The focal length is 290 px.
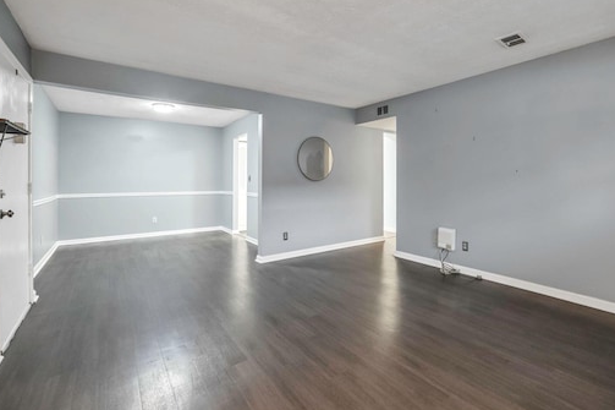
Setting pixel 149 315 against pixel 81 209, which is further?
pixel 81 209

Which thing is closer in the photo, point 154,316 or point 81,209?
point 154,316

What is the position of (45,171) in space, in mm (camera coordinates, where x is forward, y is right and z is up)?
(4376, -3818, 506)

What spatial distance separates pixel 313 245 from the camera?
4.92 metres

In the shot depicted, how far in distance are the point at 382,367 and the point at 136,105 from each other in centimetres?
532

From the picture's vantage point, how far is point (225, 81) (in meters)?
3.75

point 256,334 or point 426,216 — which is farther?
point 426,216

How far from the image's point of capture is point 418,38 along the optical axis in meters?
2.55

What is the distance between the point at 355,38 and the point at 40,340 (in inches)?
139

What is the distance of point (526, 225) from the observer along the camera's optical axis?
3.19m

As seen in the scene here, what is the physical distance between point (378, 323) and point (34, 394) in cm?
228

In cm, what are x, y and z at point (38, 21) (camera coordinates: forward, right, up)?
(235, -218, 150)

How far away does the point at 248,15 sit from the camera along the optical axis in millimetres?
2221

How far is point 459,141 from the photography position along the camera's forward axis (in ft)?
12.3

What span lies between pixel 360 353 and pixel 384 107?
384 centimetres

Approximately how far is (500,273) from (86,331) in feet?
13.7

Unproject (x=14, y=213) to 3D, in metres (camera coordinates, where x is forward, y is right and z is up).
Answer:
(2.39, -2.31, -0.05)

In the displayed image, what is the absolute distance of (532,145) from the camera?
10.2ft

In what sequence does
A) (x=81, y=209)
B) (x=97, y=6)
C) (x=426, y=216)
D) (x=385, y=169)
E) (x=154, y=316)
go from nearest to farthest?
1. (x=97, y=6)
2. (x=154, y=316)
3. (x=426, y=216)
4. (x=81, y=209)
5. (x=385, y=169)

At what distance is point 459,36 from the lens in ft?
8.20

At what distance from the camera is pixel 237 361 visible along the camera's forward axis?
2.06 m

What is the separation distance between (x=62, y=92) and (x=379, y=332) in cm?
516

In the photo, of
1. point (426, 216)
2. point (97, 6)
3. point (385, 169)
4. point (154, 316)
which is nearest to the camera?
point (97, 6)
